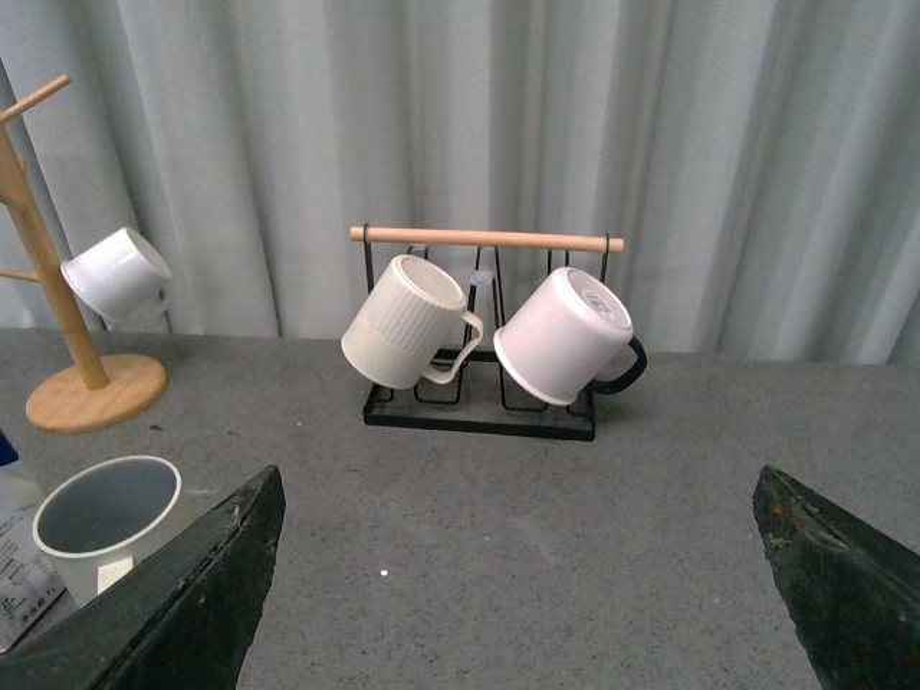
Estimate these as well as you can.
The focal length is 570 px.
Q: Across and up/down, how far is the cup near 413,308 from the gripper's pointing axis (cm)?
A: 4.8 cm left and 13.6 cm down
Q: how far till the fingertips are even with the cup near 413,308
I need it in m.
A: 0.351 m
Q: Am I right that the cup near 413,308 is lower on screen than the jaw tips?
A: no
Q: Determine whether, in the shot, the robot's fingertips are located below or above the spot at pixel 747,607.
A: above
